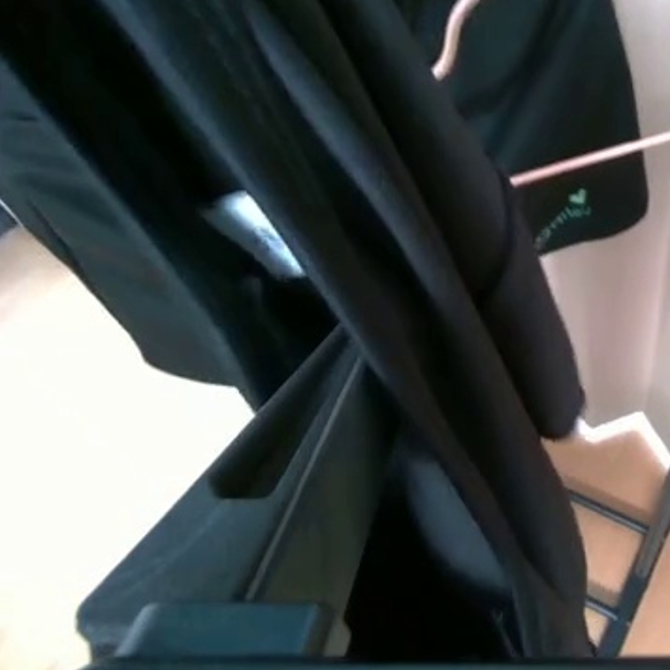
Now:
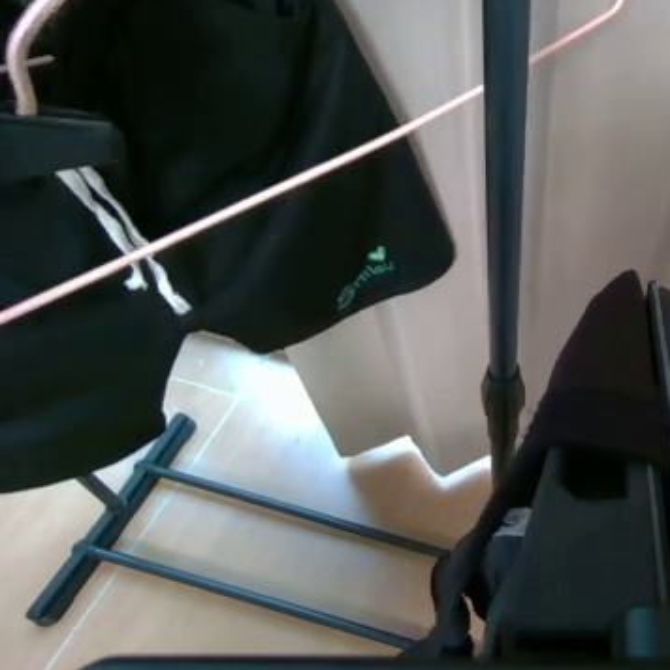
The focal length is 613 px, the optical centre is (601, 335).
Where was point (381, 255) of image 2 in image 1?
[581, 198]
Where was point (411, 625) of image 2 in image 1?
hidden
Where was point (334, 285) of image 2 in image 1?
[535, 225]
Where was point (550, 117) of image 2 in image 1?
out of view
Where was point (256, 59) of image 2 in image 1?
out of view
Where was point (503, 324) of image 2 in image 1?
out of view
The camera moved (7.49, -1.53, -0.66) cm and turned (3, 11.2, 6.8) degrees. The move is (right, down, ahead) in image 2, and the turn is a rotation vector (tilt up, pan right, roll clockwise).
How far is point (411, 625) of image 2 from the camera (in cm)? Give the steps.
Match in image 1: hidden, so can't triangulate
Estimated depth ≈ 112.8 cm
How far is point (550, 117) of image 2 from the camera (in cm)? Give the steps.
Match in image 1: out of view, so can't triangulate
Estimated depth ≈ 53.7 cm
